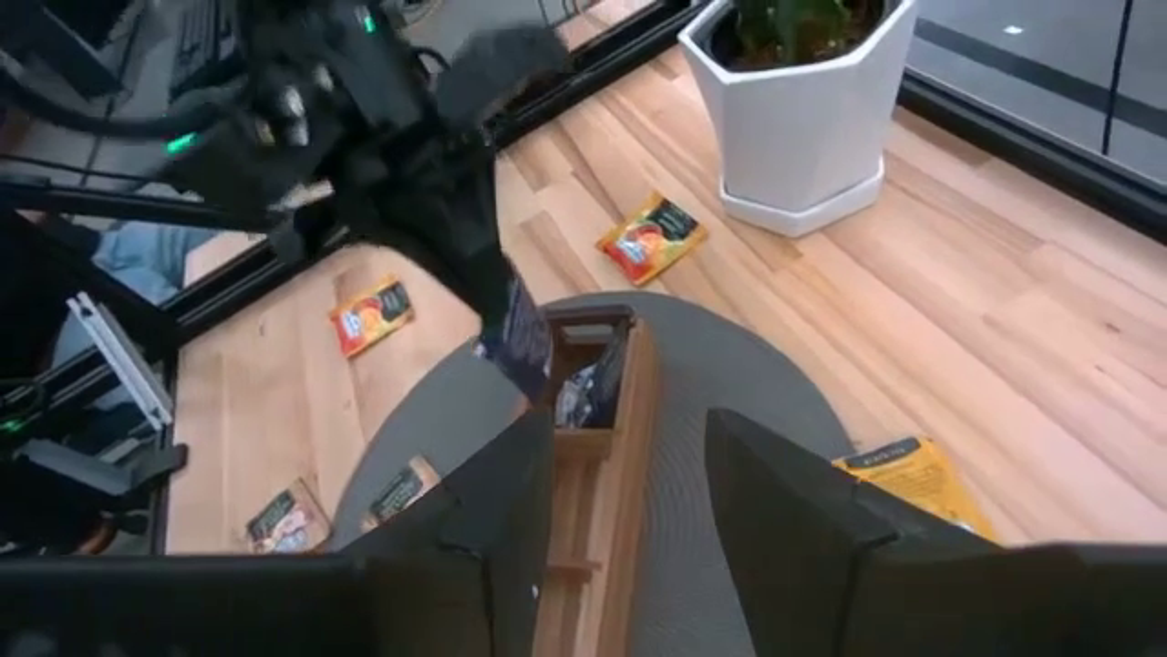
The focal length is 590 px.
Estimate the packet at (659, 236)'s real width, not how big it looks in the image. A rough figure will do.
Around 73 mm.
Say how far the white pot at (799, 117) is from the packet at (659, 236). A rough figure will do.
Around 156 mm.
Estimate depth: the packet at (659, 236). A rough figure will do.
Around 494 mm.
